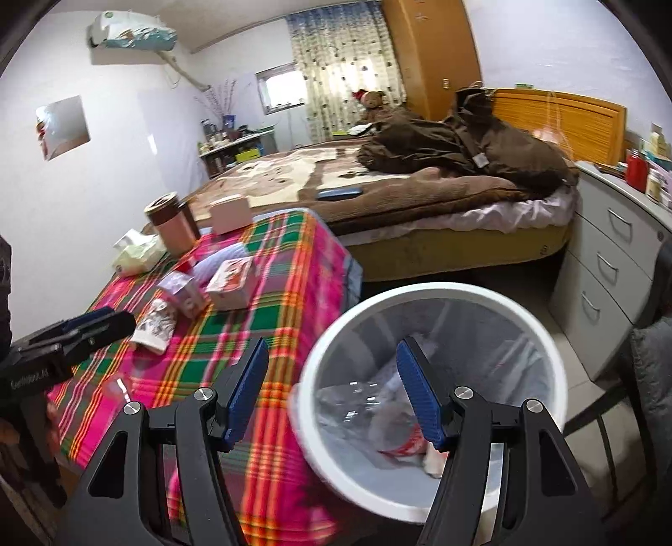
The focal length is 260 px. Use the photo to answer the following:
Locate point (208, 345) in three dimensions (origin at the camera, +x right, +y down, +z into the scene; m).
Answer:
(-0.143, 0.078, 0.276)

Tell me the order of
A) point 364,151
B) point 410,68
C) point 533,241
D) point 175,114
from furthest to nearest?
point 175,114, point 410,68, point 364,151, point 533,241

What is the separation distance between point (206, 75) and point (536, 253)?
3.277 m

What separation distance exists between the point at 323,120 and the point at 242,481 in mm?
2794

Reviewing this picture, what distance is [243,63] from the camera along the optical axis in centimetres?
193.7

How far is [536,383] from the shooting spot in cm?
17.2

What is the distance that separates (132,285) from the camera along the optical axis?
1.494ft

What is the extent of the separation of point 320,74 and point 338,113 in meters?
0.486

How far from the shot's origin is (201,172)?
2.226m

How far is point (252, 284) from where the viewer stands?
332 mm

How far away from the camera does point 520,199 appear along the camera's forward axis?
56.6 cm

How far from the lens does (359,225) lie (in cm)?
63.7

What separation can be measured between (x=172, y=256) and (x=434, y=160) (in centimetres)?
83.5

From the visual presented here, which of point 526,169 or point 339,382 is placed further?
point 526,169

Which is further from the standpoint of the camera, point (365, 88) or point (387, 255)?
point (365, 88)

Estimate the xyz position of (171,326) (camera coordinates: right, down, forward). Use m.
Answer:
(-0.216, 0.065, 0.306)

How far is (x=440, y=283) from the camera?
0.892 ft

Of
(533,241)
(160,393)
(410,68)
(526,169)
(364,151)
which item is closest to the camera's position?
(160,393)

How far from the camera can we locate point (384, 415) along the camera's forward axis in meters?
0.224

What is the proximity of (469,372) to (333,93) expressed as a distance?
2.723 m

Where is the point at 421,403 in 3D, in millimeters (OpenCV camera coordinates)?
(33, 45, 81)

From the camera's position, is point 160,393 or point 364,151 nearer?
point 160,393

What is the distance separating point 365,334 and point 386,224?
417 millimetres
